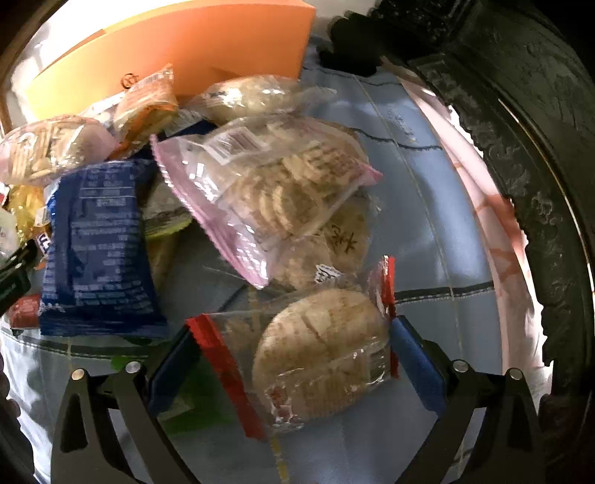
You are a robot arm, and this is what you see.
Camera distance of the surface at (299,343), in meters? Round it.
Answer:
0.09 m.
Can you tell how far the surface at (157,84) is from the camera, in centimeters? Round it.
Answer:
10 cm.
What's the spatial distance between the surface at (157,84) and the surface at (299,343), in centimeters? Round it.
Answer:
18 cm.
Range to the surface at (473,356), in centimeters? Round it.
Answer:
14 cm.
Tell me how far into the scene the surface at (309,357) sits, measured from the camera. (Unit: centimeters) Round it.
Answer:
9 cm.
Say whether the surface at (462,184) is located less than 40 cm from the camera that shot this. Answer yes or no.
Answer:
Yes.
